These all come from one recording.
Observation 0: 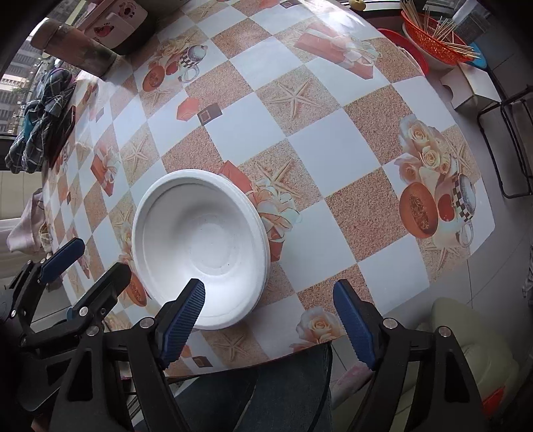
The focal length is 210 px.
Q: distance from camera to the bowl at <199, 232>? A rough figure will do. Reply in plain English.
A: 20 cm or so.
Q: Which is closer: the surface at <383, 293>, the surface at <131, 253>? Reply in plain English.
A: Going with the surface at <383, 293>.
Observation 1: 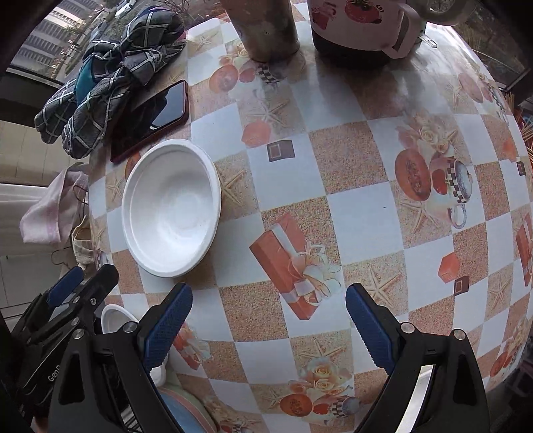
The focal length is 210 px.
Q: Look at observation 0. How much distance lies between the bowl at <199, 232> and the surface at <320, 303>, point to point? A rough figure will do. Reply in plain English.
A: That's roughly 14 cm.
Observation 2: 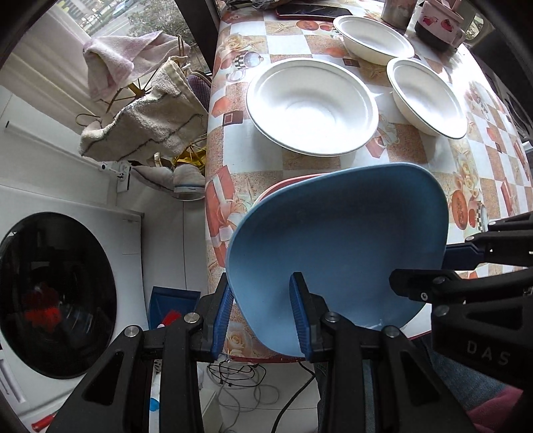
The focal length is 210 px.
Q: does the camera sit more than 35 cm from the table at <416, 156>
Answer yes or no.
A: no
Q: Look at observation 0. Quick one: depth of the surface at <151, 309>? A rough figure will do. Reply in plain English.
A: It's 22 cm away.
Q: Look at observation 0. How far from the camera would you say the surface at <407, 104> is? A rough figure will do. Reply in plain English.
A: Around 14 cm.
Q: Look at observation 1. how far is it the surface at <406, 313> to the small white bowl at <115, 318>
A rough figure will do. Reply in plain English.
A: Best guess: 33 cm.
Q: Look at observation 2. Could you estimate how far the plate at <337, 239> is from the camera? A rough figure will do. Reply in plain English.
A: Looks like 13 cm.
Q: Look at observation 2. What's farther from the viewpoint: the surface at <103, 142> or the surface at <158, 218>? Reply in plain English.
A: The surface at <158, 218>.
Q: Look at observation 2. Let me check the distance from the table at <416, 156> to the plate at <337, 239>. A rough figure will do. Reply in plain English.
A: Straight line: 18 cm.
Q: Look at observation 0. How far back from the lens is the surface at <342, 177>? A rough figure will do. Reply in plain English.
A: The surface at <342, 177> sits about 17 cm away.
